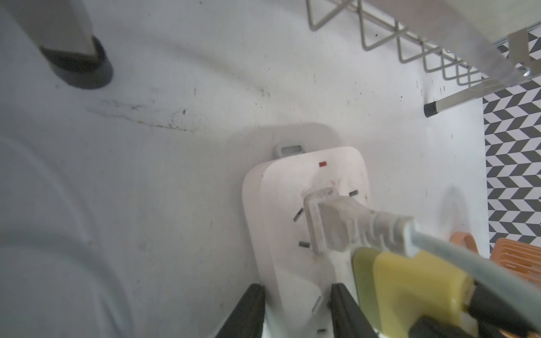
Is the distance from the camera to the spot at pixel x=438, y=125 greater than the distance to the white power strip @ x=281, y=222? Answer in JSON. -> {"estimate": true}
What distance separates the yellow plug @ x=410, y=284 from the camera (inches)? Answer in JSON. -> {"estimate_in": 3.5}
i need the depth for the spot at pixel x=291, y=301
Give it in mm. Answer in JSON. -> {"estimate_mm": 91}
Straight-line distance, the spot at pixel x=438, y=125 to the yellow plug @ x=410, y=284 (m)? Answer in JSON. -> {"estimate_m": 0.289}
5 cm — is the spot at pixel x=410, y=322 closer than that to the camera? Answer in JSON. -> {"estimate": false}
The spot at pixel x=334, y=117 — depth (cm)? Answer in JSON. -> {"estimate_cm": 15.4}
